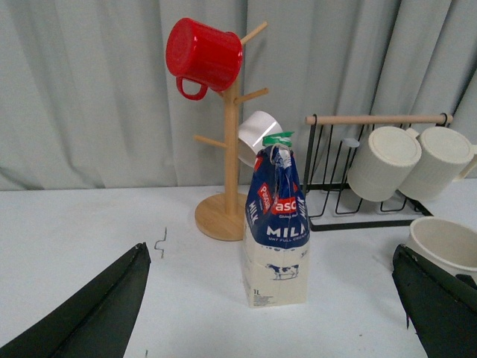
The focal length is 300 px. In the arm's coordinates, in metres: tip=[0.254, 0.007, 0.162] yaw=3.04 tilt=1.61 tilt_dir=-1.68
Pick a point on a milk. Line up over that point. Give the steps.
Milk: at (276, 224)
Where the gripper would land: below the image
Gap right in the image: about 0.034 m
Gap up in the image: about 0.167 m
Image right, in the arm's axes = (cos(yaw), sin(yaw)) = (cos(3.04), sin(3.04)) = (-0.995, 0.101)
Image up, in the arm's axes = (-sin(yaw), cos(yaw)) = (-0.101, -0.995)
Move = gap right * image right + gap up * image up = 0.034 * (-0.995, 0.101) + 0.167 * (-0.101, -0.995) = (-0.051, -0.163) m
Goal = tip + move = (0.254, 0.007) + (-0.051, -0.163) = (0.203, -0.156) m
Distance to move = sqrt((-0.051)^2 + (-0.163)^2) = 0.171 m
Lined up before moving (within 0.02 m)? 0.171 >= 0.02, so no
